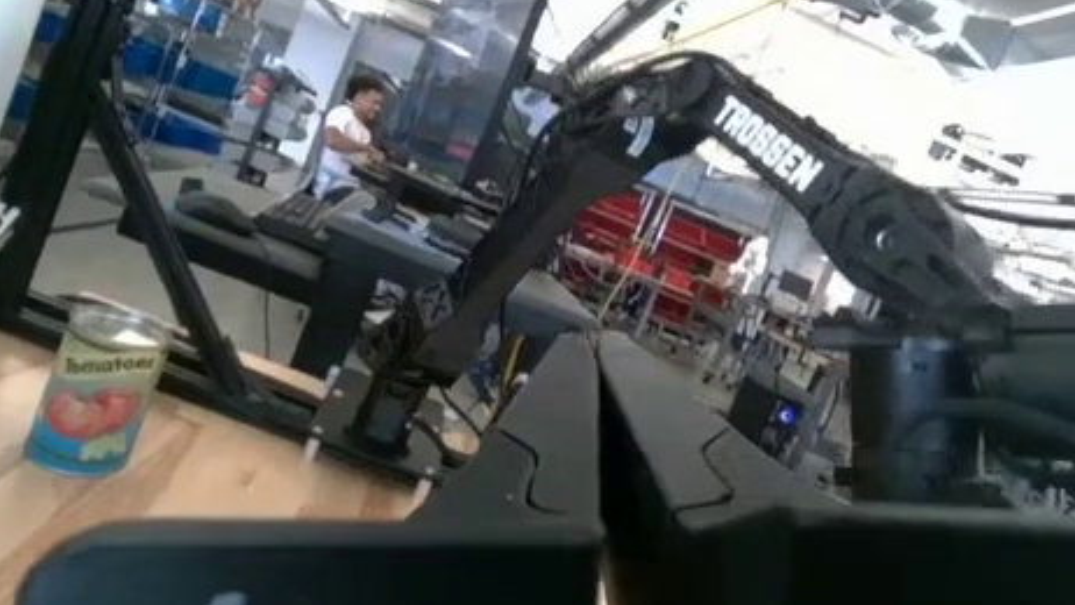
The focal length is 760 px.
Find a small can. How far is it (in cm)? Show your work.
Position in the image: (112, 350)
Endpoints: (70, 473), (127, 311)
Size in pixels = sqrt((127 - 70)**2 + (473 - 311)**2) = 172 px
Physical size ~ 11.3 cm
Distance = focal length * physical size / size in pixels = 760 * 11.3 / 172 = 49.9 cm
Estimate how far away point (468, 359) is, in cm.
67.8
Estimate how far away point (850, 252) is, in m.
0.38
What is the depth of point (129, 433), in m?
0.53
